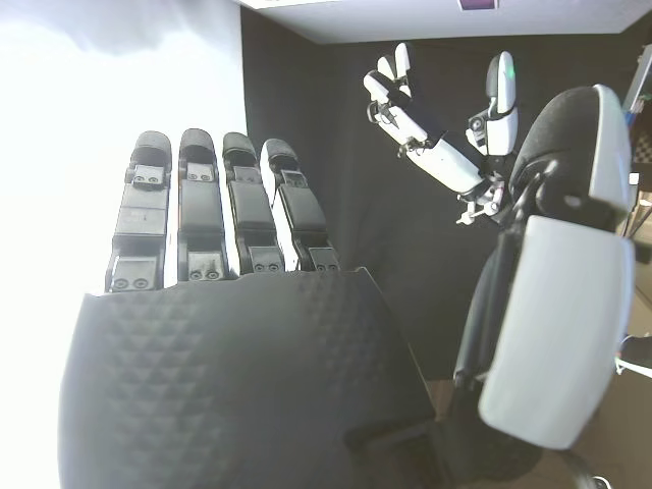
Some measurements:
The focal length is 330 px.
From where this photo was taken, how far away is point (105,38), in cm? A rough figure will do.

Around 39 centimetres.

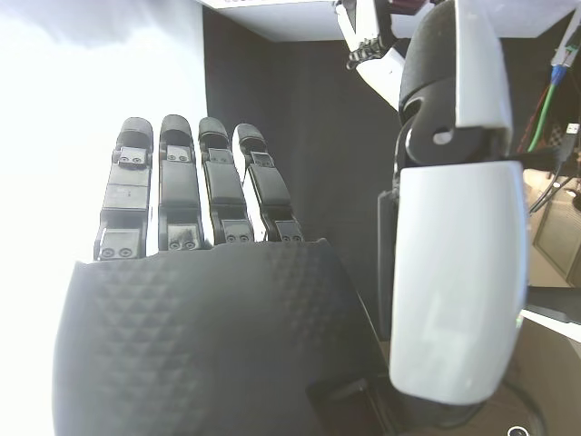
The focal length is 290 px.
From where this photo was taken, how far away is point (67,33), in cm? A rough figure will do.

Around 37 centimetres.

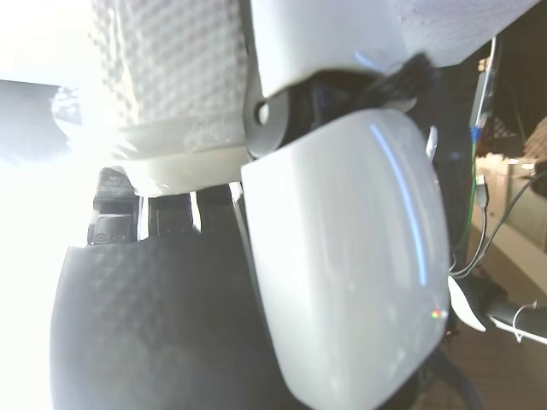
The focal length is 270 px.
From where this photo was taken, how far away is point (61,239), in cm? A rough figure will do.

Around 42 centimetres.

